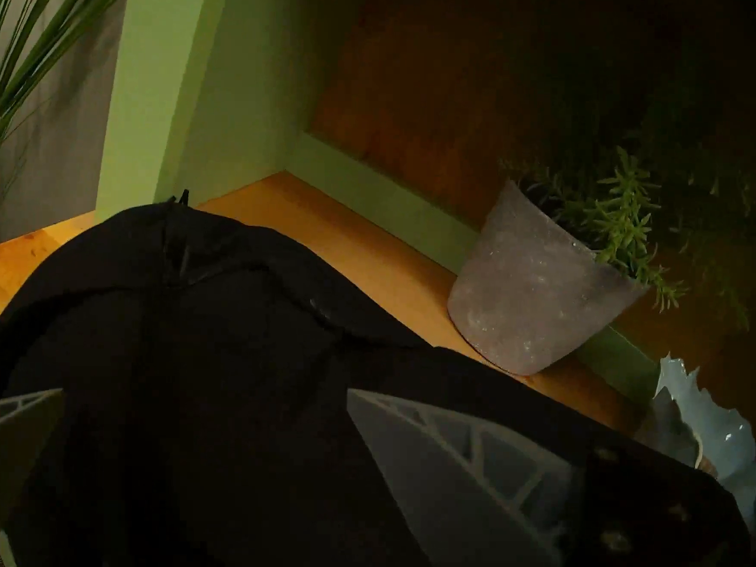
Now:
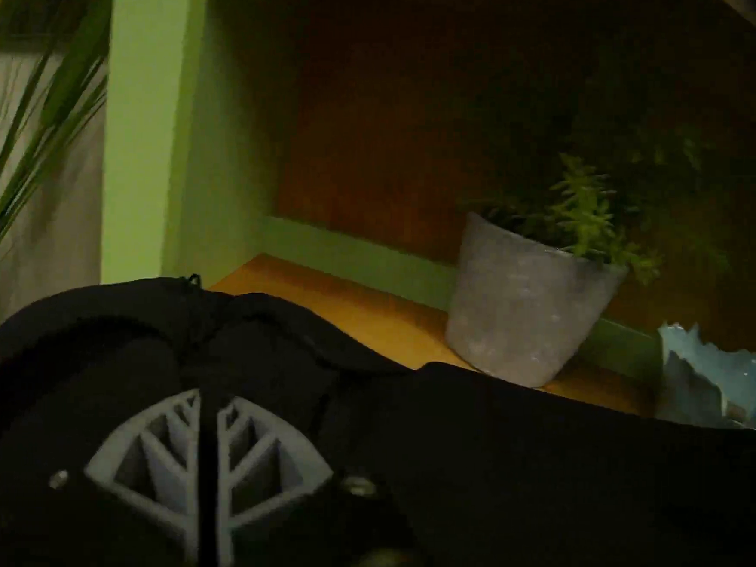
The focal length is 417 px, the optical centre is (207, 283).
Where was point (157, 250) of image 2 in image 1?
[160, 158]
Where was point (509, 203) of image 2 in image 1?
[553, 182]
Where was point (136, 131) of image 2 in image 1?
[158, 14]
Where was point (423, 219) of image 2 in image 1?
[461, 173]
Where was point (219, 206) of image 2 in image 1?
[246, 113]
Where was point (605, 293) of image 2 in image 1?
[619, 305]
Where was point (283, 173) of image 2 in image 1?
[327, 88]
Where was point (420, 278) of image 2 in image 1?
[440, 234]
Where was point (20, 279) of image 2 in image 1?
[40, 147]
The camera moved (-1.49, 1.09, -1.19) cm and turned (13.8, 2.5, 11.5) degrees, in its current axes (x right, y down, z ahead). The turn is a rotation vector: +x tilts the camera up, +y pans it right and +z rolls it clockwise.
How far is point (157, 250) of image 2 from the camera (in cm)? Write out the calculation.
Same point in image 1: (160, 158)
Lens distortion: small
Corrected for the turn = (160, 158) rotated by (-13.8, -2.5, -11.5) degrees = (130, 274)
Shift in x = 130 − 157 = -27 px
Pixels from centre = 130 − 207 = -77 px
Depth = (focal length × move right − pixels from centre × move ahead) / shift = (417 × (-1.49) − (-77) × (-1.19)) / (-27) = (-621.33 − 91.63) / (-27) = -712.96 / (-27) = 26.4 cm
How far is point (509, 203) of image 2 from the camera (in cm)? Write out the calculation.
Same point in image 1: (553, 182)
Lens distortion: too large to triangulate
Depth ≈ 31.9 cm
